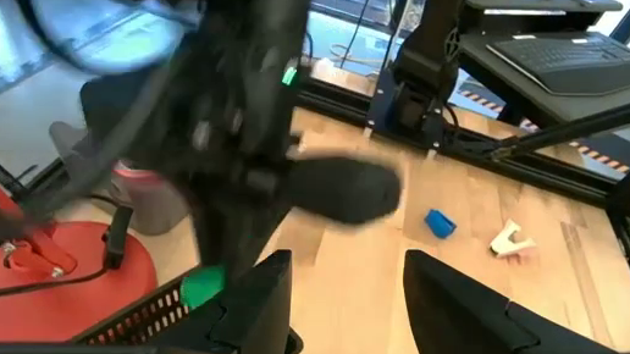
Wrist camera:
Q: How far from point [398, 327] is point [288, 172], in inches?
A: 10.9 in
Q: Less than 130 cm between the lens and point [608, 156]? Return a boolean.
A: false
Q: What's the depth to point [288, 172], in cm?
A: 19.0 cm
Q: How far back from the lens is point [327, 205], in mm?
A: 175 mm
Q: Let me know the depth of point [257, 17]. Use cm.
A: 19.0 cm
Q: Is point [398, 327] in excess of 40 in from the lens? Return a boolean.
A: false
